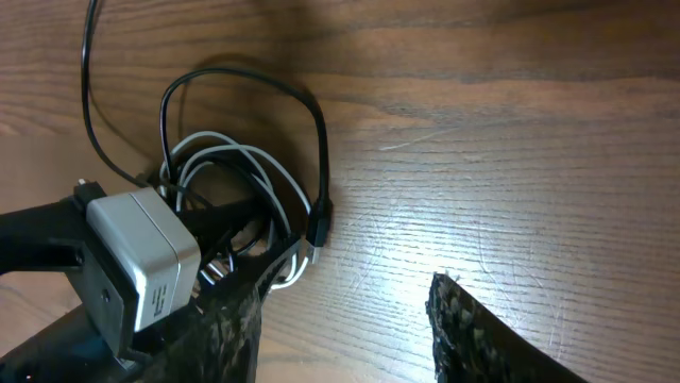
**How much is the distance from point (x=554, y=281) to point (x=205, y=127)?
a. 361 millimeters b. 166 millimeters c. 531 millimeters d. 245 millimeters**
d

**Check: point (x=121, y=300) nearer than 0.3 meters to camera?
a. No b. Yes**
b

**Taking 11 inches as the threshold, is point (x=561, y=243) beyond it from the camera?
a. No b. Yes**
a

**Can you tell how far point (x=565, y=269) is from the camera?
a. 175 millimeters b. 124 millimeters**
a

